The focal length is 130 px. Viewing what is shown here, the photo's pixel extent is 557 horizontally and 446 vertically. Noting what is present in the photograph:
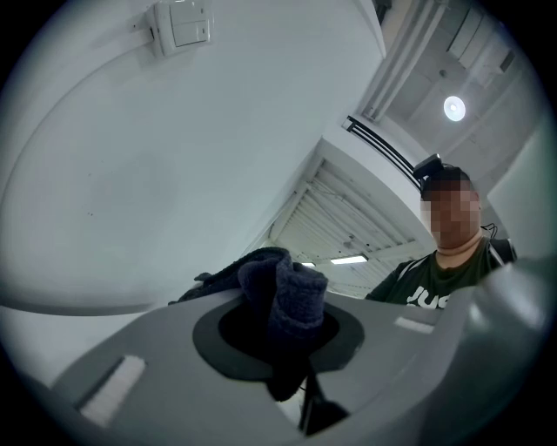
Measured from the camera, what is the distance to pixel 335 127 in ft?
4.058

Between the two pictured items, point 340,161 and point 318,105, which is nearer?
point 318,105

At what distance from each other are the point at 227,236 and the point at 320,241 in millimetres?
2729

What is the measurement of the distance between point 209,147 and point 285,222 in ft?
10.519

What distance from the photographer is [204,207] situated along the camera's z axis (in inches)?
17.92

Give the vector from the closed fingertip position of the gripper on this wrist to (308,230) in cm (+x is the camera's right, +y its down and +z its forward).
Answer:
(82.9, 16.7, 304.8)

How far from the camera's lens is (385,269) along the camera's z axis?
7.056 ft

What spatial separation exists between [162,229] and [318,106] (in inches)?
40.13

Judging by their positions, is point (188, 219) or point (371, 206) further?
point (371, 206)

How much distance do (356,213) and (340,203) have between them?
302 millimetres

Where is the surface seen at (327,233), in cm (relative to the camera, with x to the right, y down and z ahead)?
(115.7, 25.2, 272.9)

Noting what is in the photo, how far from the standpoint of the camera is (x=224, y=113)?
0.858 feet

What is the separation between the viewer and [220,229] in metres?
0.706

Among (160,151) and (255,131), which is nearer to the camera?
(160,151)

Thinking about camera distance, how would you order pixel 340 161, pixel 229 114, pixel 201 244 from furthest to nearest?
pixel 340 161
pixel 201 244
pixel 229 114

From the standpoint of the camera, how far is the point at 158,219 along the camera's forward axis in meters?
0.287

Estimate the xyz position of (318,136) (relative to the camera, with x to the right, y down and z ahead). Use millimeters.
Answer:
(409, -799, 1071)

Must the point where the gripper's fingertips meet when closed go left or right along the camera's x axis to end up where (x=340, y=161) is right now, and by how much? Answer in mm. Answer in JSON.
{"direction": "right", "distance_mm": 693}

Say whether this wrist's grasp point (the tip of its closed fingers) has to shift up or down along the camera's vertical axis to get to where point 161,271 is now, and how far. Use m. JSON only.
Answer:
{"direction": "down", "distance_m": 0.143}

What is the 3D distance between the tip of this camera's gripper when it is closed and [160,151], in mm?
318

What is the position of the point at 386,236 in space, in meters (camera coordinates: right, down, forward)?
(1.824, 0.245, 1.743)

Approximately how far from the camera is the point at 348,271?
309.8cm

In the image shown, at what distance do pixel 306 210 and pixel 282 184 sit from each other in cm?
159.7

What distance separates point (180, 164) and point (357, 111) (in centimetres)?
325.9

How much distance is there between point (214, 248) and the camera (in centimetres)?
79.5

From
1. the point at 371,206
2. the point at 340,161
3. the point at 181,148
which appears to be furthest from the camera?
the point at 371,206

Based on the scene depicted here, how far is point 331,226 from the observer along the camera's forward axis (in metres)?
2.505
